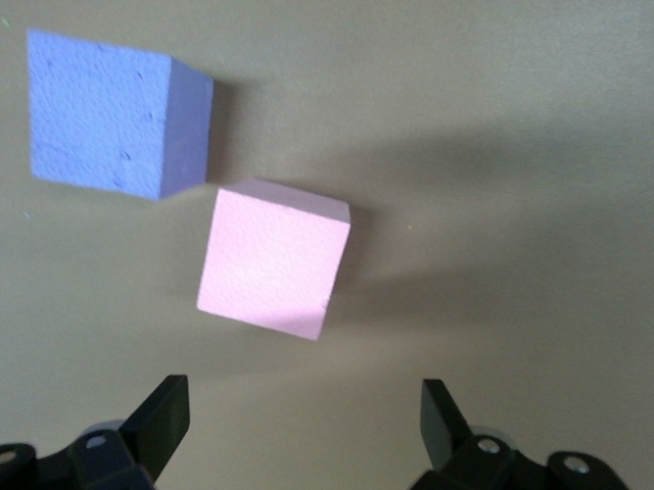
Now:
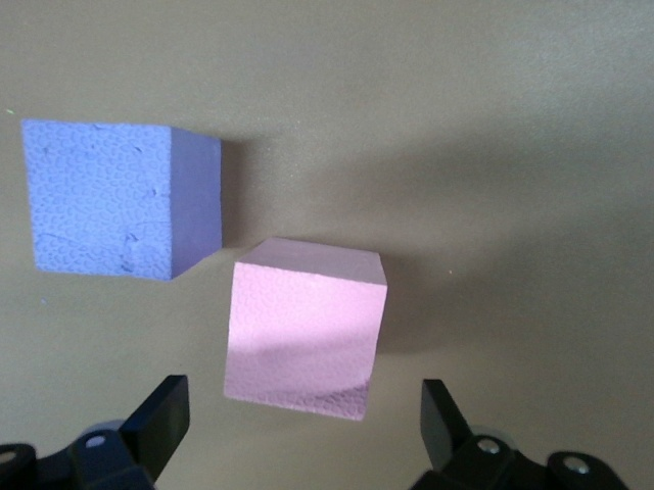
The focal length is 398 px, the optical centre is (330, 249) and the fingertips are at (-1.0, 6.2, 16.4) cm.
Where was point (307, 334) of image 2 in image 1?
[276, 259]
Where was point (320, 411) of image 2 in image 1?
[281, 329]
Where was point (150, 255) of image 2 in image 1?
[142, 175]
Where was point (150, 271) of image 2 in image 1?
[141, 189]
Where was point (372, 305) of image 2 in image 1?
[335, 240]
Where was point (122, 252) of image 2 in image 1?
[115, 169]
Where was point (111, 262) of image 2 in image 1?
[105, 177]
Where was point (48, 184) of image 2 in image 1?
[50, 96]
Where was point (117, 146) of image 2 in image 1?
[119, 69]
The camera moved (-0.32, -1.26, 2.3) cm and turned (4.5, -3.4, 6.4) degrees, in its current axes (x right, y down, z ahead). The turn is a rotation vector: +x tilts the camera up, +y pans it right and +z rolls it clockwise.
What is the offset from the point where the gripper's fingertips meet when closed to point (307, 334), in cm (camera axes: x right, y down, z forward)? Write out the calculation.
Match in image 1: (276, 259)
Lens distortion: small
Corrected for the turn = (276, 259) rotated by (-4.5, 3.4, -6.4) degrees = (303, 295)
Disparity in y = 295 - 334 = -39 px
Pixels from centre = 295 - 249 = 46 px
Depth = (focal length × move down - pixels from centre × move ahead) / disparity = (398 × (-1.26) - 46 × 2.3) / (-39) = (-501.48 - 105.8) / (-39) = -607.28 / (-39) = 15.6 cm
Right of the camera = (x - centre x) × depth / focal length = (307 - 330) × 15.6 / 398 = -0.9 cm
Down from the camera = (y - centre y) × depth / focal length = (334 - 249) × 15.6 / 398 = 3.3 cm
Offset = (right, down, depth) - fingertips = (-0.9, 3.3, 15.6) - (-1.0, 6.2, 16.4) = (0.1, -2.9, -0.8) cm
Between the fingers? no
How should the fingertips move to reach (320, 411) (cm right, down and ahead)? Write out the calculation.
Match in image 1: (281, 329)
Lens distortion: small
Corrected for the turn = (281, 329) rotated by (-4.5, 3.4, -6.4) degrees = (315, 365)
Disparity in y = 365 - 411 = -46 px
Pixels from centre = 365 - 249 = 116 px
Depth = (focal length × move down - pixels from centre × move ahead) / disparity = (398 × (-1.26) - 116 × 2.3) / (-46) = (-501.48 - 266.8) / (-46) = -768.28 / (-46) = 16.7 cm
Right of the camera = (x - centre x) × depth / focal length = (320 - 330) × 16.7 / 398 = -0.4 cm
Down from the camera = (y - centre y) × depth / focal length = (411 - 249) × 16.7 / 398 = 6.8 cm
Offset = (right, down, depth) - fingertips = (-0.4, 6.8, 16.7) - (-1.0, 6.2, 16.4) = (0.6, 0.6, 0.3) cm
Between the fingers? yes
